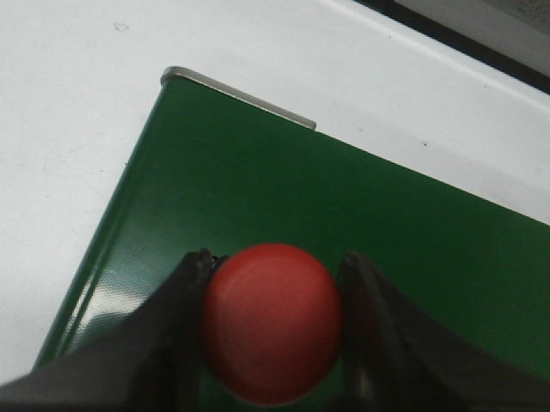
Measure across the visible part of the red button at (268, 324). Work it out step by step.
Real span ~ 3.6 cm
Edge pixels: (203, 324), (341, 324)
Span in the image = 341 - 203 = 138 px
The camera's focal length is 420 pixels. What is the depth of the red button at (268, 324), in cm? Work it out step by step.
Distance = focal length * real span / span in the image = 420 * 3.6 / 138 = 11.0 cm
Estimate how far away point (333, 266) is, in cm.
19.9
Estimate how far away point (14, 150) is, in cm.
23.7
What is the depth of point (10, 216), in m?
0.227
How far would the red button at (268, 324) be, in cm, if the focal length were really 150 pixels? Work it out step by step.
Distance = focal length * real span / span in the image = 150 * 3.6 / 138 = 3.9 cm
